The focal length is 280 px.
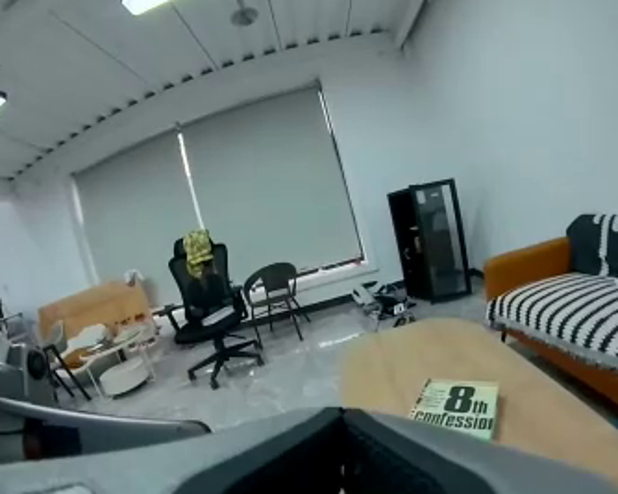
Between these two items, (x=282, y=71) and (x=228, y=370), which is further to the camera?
(x=282, y=71)

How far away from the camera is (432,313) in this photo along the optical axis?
2067 millimetres

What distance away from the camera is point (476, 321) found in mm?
1700

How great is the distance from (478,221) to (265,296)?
2.177m

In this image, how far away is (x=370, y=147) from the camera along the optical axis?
2887 mm

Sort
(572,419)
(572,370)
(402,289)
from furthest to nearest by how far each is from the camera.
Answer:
(402,289) > (572,370) > (572,419)

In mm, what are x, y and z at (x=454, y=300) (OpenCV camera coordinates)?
(1241, 454, 2168)

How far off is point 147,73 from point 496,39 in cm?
303.1

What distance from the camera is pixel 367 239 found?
2966 mm

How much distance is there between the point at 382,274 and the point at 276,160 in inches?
68.20

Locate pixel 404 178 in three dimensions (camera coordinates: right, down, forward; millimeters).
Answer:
(1006, -748, 2856)

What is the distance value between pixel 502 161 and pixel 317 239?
2007mm

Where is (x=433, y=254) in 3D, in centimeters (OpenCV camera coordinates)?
(104.5, 5.3, 220.1)

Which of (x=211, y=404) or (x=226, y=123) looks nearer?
(x=211, y=404)

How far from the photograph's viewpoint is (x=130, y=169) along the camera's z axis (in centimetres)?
315.2

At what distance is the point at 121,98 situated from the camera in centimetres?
268.2

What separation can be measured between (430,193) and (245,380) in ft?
6.688

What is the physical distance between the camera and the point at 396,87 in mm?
2801

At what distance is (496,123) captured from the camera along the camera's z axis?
1.697m

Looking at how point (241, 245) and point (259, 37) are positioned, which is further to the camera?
point (241, 245)

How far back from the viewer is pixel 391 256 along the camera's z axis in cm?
293.5

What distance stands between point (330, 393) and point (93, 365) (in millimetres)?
2510

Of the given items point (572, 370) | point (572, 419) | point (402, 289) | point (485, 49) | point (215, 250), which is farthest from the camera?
point (402, 289)
